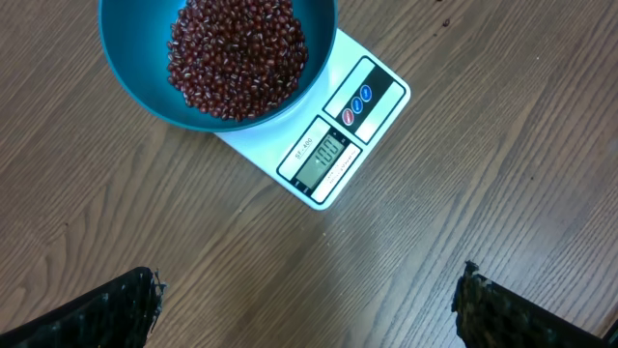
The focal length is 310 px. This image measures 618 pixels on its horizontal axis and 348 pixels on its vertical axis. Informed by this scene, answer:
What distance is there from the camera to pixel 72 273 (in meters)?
0.31

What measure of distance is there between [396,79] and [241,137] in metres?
0.16

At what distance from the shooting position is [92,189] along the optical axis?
0.31 meters

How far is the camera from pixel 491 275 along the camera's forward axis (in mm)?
315

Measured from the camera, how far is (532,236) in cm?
31.7

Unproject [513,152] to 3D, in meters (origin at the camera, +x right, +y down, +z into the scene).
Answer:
(0.208, -0.023, 0.320)

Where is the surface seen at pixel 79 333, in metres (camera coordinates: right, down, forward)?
(-0.049, 0.034, 0.065)

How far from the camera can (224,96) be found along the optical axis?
268mm

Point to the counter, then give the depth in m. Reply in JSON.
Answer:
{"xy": [483, 174], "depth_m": 0.319}

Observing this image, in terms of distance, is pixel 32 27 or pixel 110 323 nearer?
pixel 110 323

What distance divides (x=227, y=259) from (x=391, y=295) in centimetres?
16.8

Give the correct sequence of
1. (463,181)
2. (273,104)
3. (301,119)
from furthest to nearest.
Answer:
1. (463,181)
2. (301,119)
3. (273,104)

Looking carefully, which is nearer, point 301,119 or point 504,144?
point 301,119

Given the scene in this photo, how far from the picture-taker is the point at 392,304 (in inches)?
12.33

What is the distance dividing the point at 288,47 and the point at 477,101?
7.91 inches

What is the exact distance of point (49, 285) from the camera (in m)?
0.31

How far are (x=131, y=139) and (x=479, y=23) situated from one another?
378 millimetres

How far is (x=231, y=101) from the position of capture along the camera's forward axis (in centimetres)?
26.9
